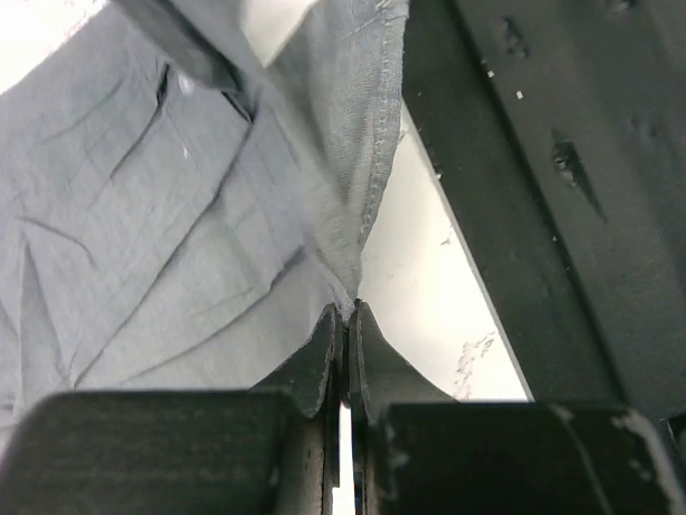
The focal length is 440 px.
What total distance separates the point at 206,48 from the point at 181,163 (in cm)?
6.9

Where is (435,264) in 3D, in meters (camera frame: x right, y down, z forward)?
(0.044, 0.003, 0.207)

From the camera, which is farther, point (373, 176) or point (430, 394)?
point (373, 176)

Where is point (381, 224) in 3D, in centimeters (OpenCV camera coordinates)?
(1.9, -1.6, 21.5)

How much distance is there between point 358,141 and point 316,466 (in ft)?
0.494

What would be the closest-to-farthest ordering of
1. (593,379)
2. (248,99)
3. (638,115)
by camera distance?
1. (638,115)
2. (593,379)
3. (248,99)

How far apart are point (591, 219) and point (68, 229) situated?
0.305 metres

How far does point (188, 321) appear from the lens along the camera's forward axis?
0.263 m

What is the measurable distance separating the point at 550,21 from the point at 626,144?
5.7cm

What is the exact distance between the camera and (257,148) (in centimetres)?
22.8

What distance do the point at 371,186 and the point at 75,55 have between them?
22.3 cm

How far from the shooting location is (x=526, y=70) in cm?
17.9

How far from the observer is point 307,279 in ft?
0.735

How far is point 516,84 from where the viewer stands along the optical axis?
0.182 meters

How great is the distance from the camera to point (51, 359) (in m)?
0.315

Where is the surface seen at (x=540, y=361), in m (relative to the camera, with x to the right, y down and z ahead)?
(0.089, 0.047, 0.195)

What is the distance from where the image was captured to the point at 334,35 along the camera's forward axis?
0.186 m

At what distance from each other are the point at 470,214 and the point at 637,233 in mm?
66

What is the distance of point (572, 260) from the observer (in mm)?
183

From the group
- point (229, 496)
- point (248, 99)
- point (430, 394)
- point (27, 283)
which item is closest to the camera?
point (229, 496)

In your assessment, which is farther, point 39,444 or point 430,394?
point 430,394

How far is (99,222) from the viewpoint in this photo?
28.0cm

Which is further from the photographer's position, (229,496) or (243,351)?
(243,351)
